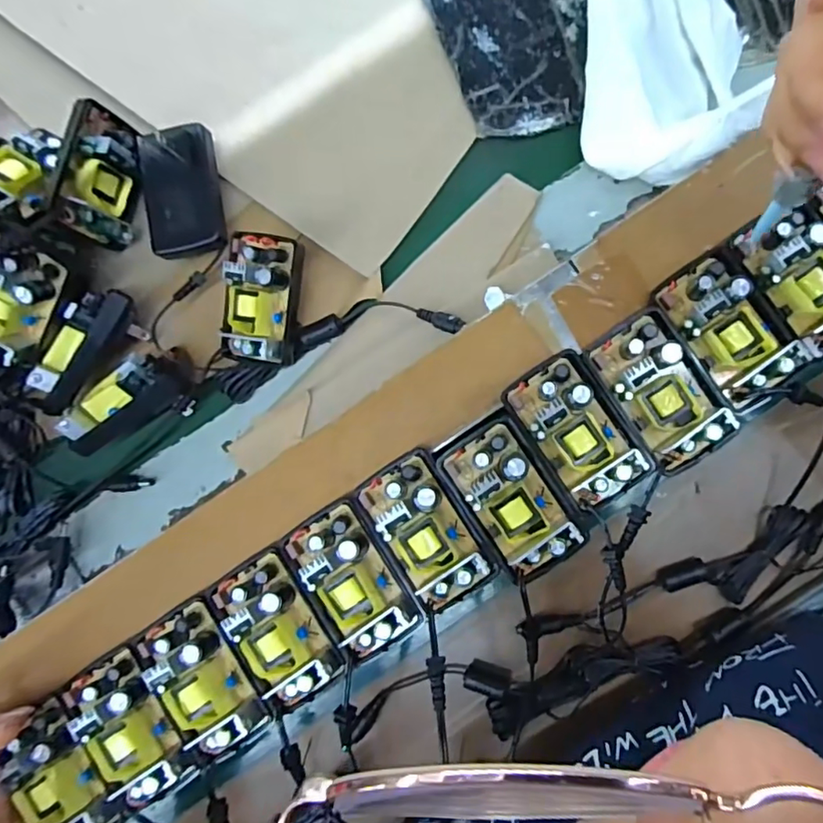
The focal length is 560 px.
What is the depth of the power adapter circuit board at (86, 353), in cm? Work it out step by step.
Opposite edges: (124, 293), (31, 402)
True size ≈ 8.9 cm
Apparent size = √((124 - 31)² + (402 - 293)²) = 143 px
Depth = focal length · true size / apparent size = 560 · 8.9 / 143 = 34.9 cm
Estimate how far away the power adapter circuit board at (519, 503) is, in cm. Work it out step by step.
Opposite edges: (464, 430), (554, 564)
True size ≈ 8.5 cm
Apparent size = √((554 - 464)² + (564 - 430)²) = 161 px
Depth = focal length · true size / apparent size = 560 · 8.5 / 161 = 29.6 cm
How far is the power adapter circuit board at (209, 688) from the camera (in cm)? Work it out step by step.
Opposite edges: (161, 619), (236, 747)
True size ≈ 8.0 cm
Apparent size = √((236 - 161)² + (747 - 619)²) = 148 px
Depth = focal length · true size / apparent size = 560 · 8.0 / 148 = 30.3 cm
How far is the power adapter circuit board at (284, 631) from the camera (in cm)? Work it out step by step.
Opposite edges: (237, 570), (314, 695)
True size ≈ 7.8 cm
Apparent size = √((314 - 237)² + (695 - 570)²) = 147 px
Depth = focal length · true size / apparent size = 560 · 7.8 / 147 = 29.7 cm
